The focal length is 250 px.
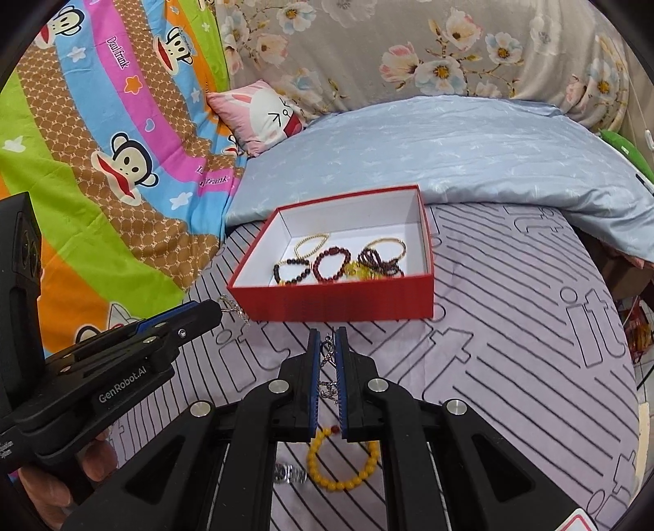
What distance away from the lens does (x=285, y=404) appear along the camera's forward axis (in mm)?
71

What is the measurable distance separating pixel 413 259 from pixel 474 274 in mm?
82

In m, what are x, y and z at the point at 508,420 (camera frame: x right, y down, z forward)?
(0.151, 0.123, 0.146)

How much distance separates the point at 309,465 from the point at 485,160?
56.3 centimetres

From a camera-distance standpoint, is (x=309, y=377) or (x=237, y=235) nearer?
(x=309, y=377)

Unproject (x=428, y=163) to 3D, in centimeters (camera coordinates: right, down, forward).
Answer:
(19.7, -22.0, 43.8)

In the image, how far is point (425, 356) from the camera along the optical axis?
221mm

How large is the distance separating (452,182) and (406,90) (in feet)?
2.68

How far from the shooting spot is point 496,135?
48.6 centimetres

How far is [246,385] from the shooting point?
0.25m

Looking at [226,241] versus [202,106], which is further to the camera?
[202,106]

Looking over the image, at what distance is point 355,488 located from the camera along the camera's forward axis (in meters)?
0.15

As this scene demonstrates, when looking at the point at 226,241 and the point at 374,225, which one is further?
the point at 226,241

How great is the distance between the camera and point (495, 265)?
262 millimetres

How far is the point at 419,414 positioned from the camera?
0.192ft

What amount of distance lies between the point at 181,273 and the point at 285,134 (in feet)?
2.45

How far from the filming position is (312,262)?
1.228ft
